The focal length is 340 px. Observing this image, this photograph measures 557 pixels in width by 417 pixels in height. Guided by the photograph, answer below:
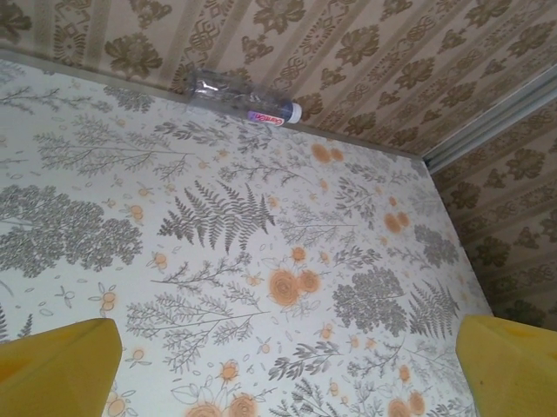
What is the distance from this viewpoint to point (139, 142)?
0.405 metres

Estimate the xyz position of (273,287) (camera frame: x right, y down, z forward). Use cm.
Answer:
(-1.0, 9.6, 41.4)

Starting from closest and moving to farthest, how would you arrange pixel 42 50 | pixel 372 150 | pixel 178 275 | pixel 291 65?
pixel 178 275
pixel 42 50
pixel 291 65
pixel 372 150

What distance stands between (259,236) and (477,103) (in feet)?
1.868

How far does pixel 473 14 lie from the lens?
490 millimetres

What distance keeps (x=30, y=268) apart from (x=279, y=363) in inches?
10.20

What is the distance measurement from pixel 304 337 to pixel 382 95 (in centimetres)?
44.2

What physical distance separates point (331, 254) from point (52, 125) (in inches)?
14.83

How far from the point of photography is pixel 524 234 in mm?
690

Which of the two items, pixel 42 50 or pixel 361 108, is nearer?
pixel 42 50

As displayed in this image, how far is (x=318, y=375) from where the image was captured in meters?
0.391

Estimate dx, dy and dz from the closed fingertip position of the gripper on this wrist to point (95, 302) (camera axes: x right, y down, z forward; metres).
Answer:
(-0.170, 0.050, 0.209)

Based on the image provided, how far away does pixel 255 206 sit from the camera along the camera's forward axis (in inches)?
18.01

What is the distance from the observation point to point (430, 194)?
0.745 meters

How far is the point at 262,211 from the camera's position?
18.11 inches

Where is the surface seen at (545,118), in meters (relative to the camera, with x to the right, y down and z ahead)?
(0.528, -0.181, 0.671)

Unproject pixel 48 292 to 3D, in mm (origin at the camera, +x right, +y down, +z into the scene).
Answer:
(-200, 71, 287)

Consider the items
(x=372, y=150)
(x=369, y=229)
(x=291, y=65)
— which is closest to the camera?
(x=291, y=65)

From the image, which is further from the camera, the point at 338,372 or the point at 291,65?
the point at 291,65

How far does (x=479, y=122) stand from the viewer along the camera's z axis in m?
0.750

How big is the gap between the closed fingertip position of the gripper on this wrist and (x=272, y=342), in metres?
0.308

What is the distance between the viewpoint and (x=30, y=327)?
27.1cm

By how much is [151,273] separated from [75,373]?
0.282 meters

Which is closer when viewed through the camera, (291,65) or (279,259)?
(279,259)

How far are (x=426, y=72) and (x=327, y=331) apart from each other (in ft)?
1.520

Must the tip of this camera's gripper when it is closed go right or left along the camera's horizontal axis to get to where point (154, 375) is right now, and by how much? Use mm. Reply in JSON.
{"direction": "left", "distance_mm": 116}

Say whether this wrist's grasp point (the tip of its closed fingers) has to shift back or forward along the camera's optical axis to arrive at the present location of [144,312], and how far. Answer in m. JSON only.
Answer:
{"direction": "forward", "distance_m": 0.228}
